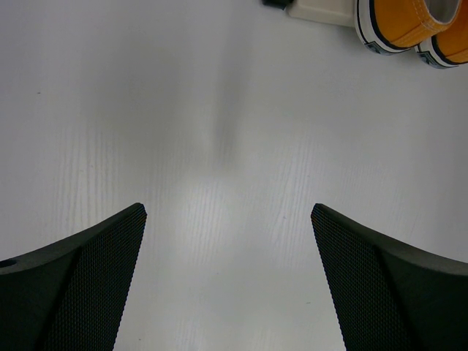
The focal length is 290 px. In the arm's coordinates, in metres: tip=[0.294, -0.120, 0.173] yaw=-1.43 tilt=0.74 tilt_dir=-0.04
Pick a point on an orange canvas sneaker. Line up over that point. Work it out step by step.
Orange canvas sneaker: pixel (390, 25)
Going straight down, the gripper lands at: (205, 171)
Offset right in the image: about 0.153 m
Offset up in the image: about 0.131 m
Image right, in the arm's axes = (cos(yaw), sin(yaw)) = (cos(-1.43), sin(-1.43)) = (0.140, -0.990)
Image up, in the arm's axes = (-sin(yaw), cos(yaw)) = (0.990, 0.140)
Move = offset right * image right + offset up * image up = 0.153 * (0.140, -0.990) + 0.131 * (0.990, 0.140) = (0.151, -0.133) m
Target = tip + move = (0.294, -0.120) + (0.151, -0.133) = (0.445, -0.253) m
Length of the move = sqrt(0.151^2 + (-0.133)^2) = 0.201 m
Lined up before the move (within 0.02 m)? 0.201 >= 0.02, so no
